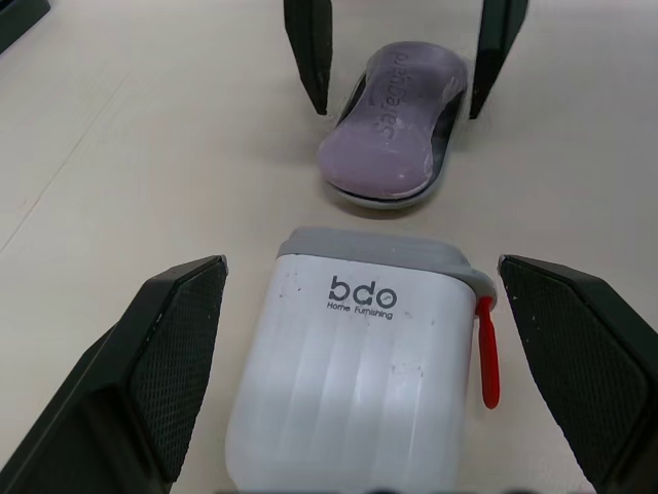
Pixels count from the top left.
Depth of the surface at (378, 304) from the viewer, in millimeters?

110 millimeters

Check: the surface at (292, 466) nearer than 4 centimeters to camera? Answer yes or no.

no

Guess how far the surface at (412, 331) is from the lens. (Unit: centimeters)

10.6 centimeters

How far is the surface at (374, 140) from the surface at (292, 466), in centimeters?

11.7 centimeters

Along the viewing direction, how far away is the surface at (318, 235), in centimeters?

12.7 centimeters

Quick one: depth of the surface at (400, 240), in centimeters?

12.3 centimeters

